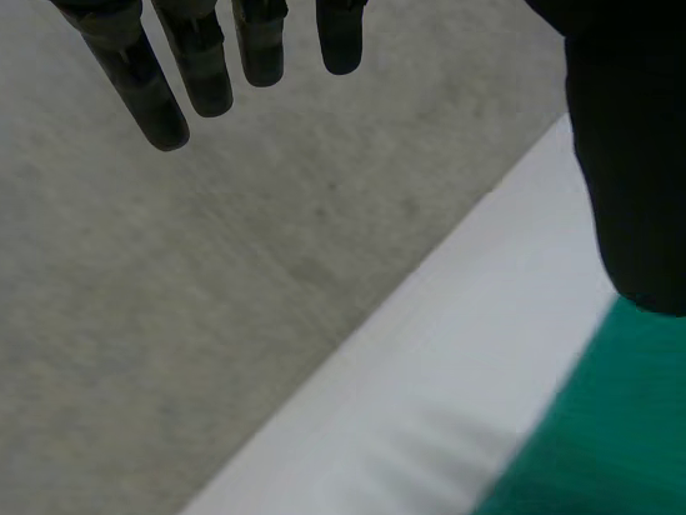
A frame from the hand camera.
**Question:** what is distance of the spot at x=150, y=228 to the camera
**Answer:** 23 in.

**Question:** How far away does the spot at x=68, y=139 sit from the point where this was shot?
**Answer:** 23 in.

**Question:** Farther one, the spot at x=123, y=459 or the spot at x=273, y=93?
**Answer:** The spot at x=273, y=93.

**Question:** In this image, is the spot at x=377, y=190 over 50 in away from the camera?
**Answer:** No.

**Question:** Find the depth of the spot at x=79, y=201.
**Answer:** 22 in.

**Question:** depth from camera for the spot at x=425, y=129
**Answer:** 29 in.

